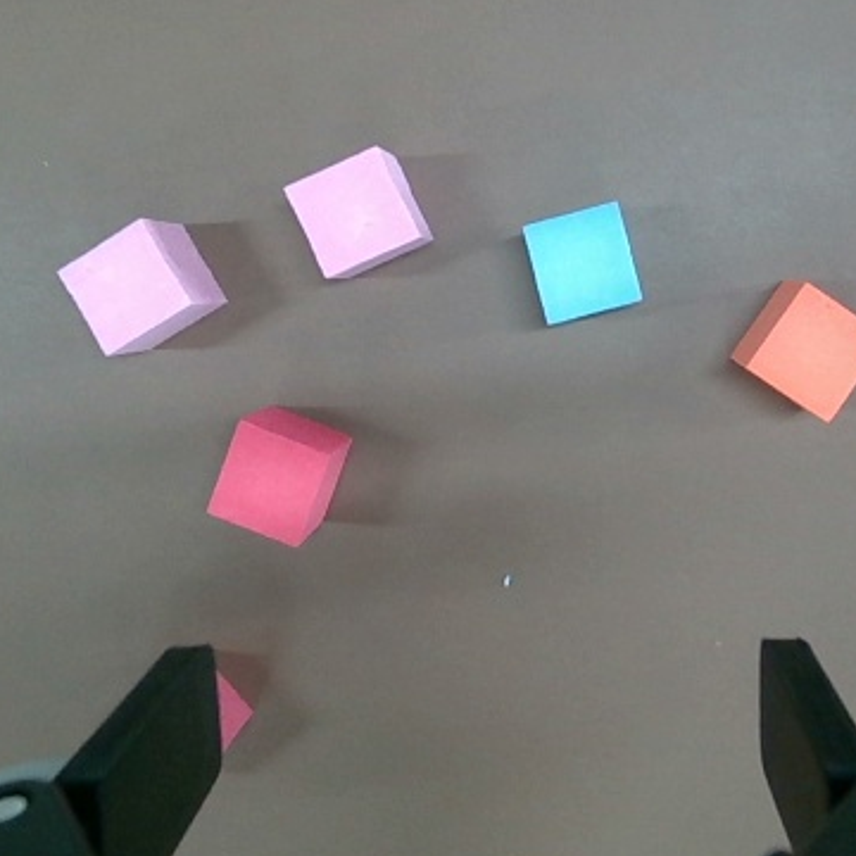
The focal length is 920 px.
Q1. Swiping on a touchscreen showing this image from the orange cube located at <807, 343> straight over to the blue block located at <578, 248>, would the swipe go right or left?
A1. left

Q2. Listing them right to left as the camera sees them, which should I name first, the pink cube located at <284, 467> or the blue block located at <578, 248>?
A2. the blue block

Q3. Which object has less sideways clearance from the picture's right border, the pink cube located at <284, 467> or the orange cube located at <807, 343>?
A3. the orange cube

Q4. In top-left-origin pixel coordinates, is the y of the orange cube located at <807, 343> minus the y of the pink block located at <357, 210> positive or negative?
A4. positive

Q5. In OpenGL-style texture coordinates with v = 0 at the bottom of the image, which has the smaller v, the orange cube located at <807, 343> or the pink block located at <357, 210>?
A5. the orange cube

